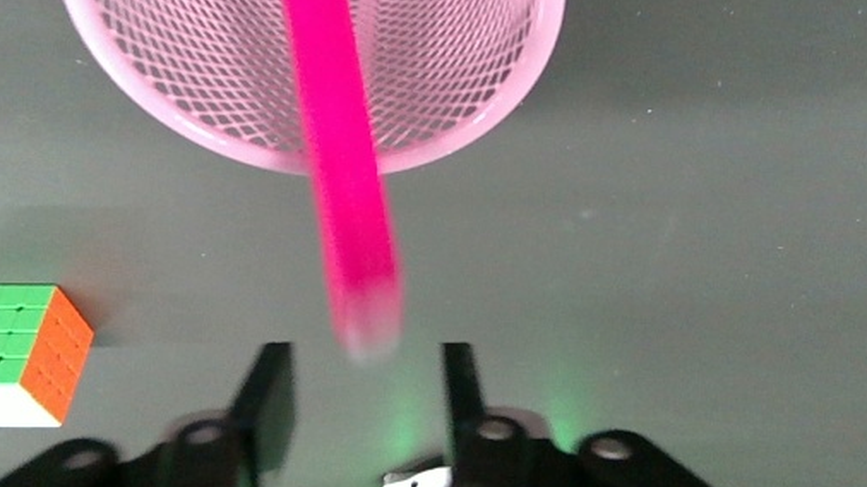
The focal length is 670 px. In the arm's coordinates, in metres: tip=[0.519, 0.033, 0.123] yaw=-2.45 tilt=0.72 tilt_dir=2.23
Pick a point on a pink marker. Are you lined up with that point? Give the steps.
Pink marker: pixel (336, 134)
Spot straight below the gripper: (389, 69)
Error right in the picture ~ -0.001 m
Error up in the picture ~ 0.087 m, after correcting for the viewing angle (in raw pixels, the point is below the landing spot)
Picture right, in the arm's axes = (cos(yaw), sin(yaw)) = (cos(-2.45), sin(-2.45)) = (-0.770, -0.638)
Picture up, in the arm's axes = (-sin(yaw), cos(yaw)) = (0.638, -0.770)
Move = error right * picture right + error up * picture up = -0.001 * (-0.770, -0.638) + 0.087 * (0.638, -0.770) = (0.056, -0.066) m
Goal = tip + move = (0.519, 0.033) + (0.056, -0.066) = (0.575, -0.033) m
Length of the move = sqrt(0.056**2 + (-0.066)**2) = 0.087 m
Lined up (within 0.02 m)? 0.087 >= 0.02, so no
